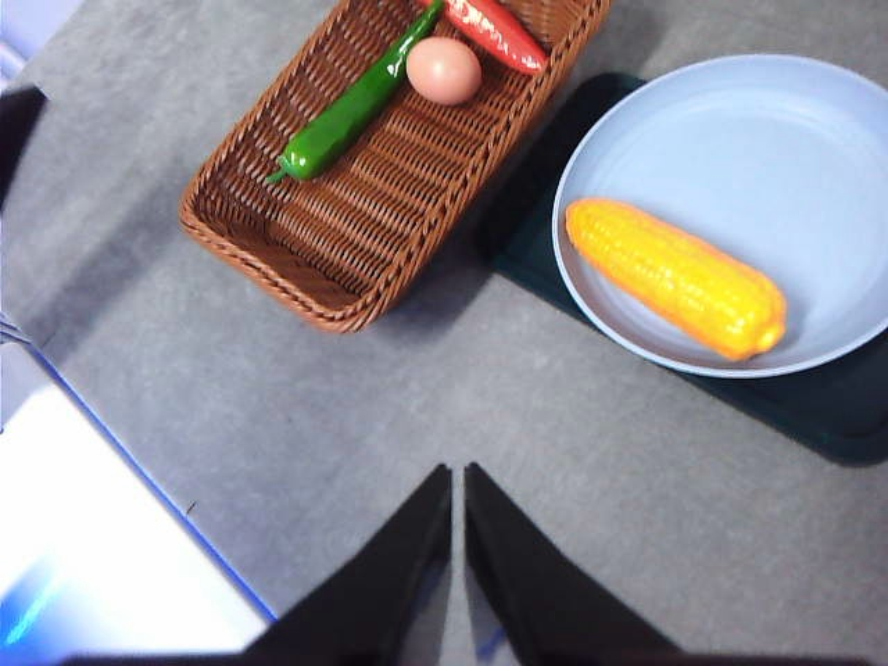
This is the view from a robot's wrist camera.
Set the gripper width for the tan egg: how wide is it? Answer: Around 5.3 centimetres
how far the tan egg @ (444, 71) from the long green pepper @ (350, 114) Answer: Around 7.7 centimetres
